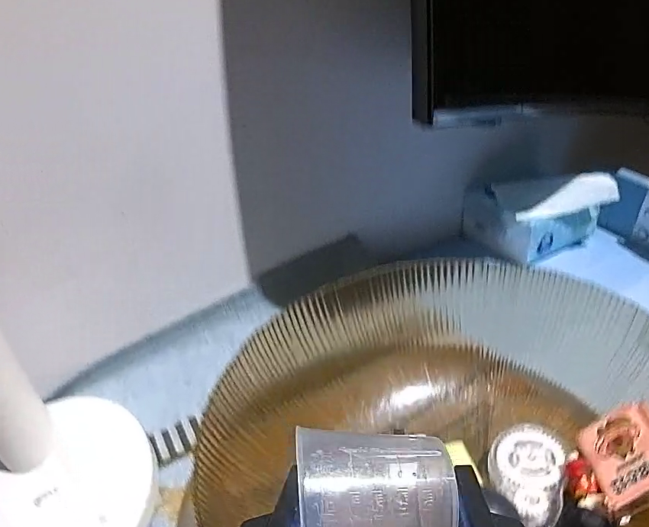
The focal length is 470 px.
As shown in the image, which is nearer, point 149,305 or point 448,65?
point 448,65

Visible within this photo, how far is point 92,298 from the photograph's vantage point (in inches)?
12.23

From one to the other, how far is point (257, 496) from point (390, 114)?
31.5 centimetres

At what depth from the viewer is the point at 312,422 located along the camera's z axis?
0.252 meters

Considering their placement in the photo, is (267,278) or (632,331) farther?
(267,278)

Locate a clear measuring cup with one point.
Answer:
(376, 506)

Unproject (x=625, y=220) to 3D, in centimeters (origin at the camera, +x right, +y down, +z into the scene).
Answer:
(34.4, -6.6, 46.7)

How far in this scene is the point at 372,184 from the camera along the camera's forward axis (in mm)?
406

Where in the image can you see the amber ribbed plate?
(353,338)

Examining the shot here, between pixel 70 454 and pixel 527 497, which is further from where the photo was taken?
pixel 70 454

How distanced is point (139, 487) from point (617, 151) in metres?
0.732

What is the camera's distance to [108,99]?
269mm

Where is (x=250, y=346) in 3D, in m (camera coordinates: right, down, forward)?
(-0.038, 0.041, 0.236)

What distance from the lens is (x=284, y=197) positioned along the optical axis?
367mm

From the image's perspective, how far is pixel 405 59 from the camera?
0.370m

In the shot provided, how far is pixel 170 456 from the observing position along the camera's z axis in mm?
263

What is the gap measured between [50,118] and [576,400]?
1.259ft

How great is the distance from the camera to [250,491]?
189 millimetres

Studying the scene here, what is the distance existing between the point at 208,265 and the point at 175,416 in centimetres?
11.7
